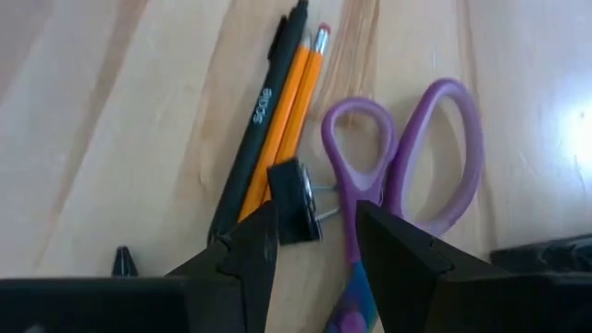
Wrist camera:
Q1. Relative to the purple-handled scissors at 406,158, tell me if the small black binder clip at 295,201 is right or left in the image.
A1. left

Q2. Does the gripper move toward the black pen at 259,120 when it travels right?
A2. no

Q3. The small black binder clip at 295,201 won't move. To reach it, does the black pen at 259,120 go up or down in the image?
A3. down

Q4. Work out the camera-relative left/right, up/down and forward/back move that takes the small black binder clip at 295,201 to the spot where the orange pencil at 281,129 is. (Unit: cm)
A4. left by 0.6, up by 3.0 and forward by 1.5

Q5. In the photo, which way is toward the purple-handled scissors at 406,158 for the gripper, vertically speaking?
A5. up

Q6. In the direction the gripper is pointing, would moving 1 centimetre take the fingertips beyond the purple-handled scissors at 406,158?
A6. no

